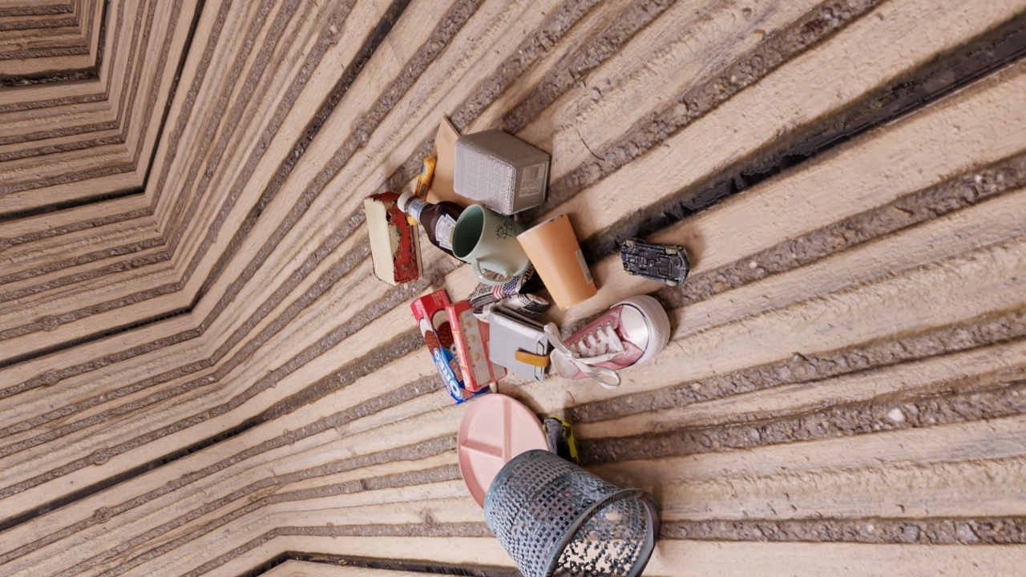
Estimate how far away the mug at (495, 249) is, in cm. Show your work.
Edges: (488, 208), (488, 285)
Real span ~ 11.2 cm
Span in the image = 285 - 208 = 77 px
Focal length ~ 740 px
Depth = focal length * real span / span in the image = 740 * 11.2 / 77 = 107.6 cm
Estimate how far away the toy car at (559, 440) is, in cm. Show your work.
Edges: (554, 416), (566, 460)
Real span ~ 7.3 cm
Span in the image = sqrt((566 - 554)**2 + (460 - 416)**2) = 46 px
Depth = focal length * real span / span in the image = 740 * 7.3 / 46 = 117.4 cm
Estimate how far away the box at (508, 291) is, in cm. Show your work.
Edges: (473, 310), (543, 284)
Real span ~ 11.8 cm
Span in the image = sqrt((543 - 473)**2 + (310 - 284)**2) = 75 px
Depth = focal length * real span / span in the image = 740 * 11.8 / 75 = 116.4 cm
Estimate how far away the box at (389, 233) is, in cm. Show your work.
Edges: (386, 191), (400, 284)
Real span ~ 17.6 cm
Span in the image = sqrt((400 - 386)**2 + (284 - 191)**2) = 94 px
Depth = focal length * real span / span in the image = 740 * 17.6 / 94 = 138.6 cm
